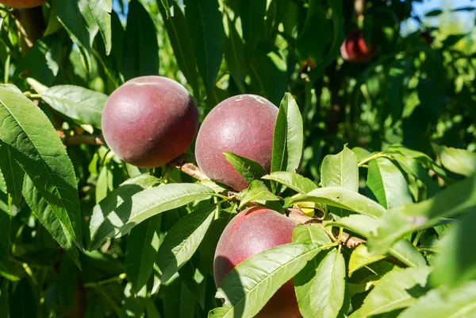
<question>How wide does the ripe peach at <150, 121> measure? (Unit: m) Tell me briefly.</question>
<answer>About 0.071 m, judging by the image.</answer>
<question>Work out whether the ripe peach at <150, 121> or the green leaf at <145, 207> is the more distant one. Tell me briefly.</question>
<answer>It would be the ripe peach.</answer>
